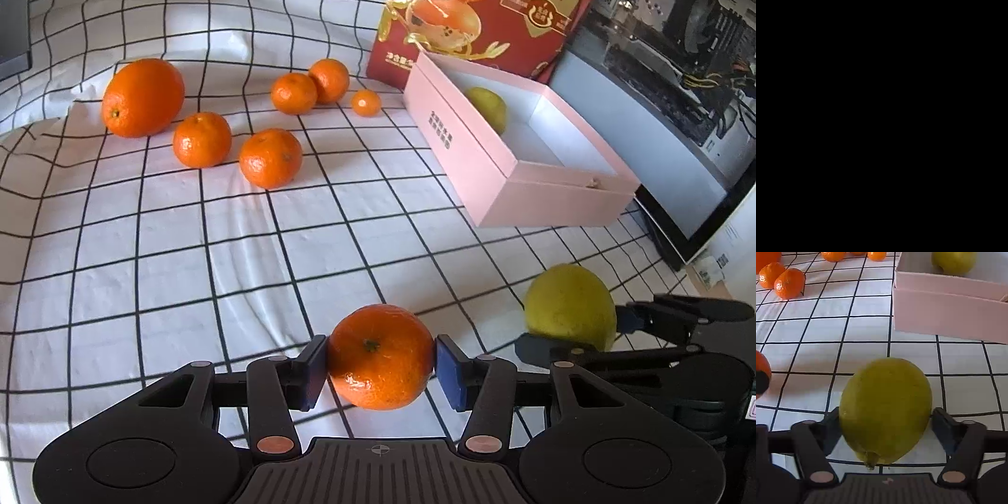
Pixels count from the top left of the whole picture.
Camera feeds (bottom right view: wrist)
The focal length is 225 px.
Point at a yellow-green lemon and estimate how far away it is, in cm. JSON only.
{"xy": [885, 408], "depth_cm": 10.5}
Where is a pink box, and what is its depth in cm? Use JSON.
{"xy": [984, 313], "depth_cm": 18.6}
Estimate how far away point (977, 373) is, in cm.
18.9
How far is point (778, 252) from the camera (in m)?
0.327
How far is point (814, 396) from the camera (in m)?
0.183
